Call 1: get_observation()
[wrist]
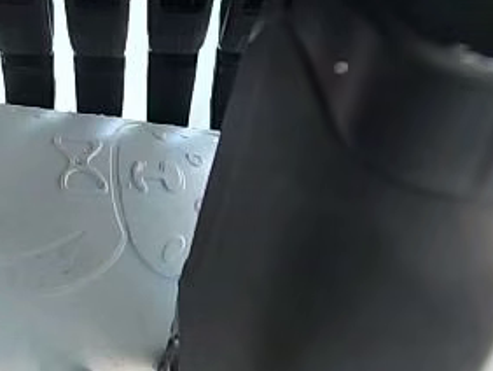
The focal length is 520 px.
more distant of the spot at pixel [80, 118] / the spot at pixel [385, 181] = the spot at pixel [80, 118]
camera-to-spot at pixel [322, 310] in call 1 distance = 5.6 centimetres
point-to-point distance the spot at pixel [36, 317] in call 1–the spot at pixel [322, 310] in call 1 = 6.2 centimetres
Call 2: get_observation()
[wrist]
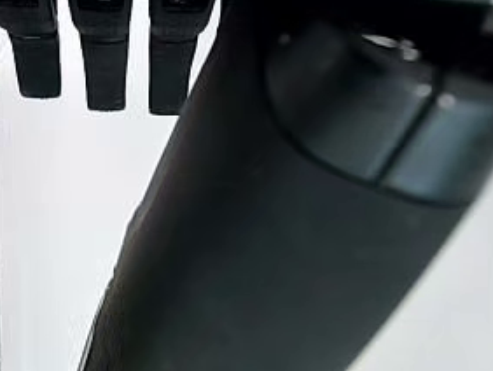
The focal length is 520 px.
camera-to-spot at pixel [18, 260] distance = 50.9 centimetres
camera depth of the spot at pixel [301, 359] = 5.3 centimetres
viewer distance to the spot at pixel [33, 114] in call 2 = 49.0 centimetres
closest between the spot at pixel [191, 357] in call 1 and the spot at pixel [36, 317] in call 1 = the spot at pixel [191, 357] in call 1
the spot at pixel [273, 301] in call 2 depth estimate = 4.6 centimetres
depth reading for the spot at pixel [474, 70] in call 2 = 3.8 centimetres
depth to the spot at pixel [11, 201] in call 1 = 9.6 centimetres
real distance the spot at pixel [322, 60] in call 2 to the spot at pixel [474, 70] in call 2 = 1.0 centimetres
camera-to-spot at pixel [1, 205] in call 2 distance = 56.4 centimetres
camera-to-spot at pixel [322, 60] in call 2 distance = 3.6 centimetres
